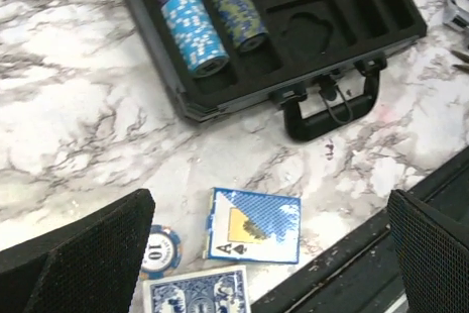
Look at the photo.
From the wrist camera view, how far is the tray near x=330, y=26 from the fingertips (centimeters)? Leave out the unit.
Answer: 35.3
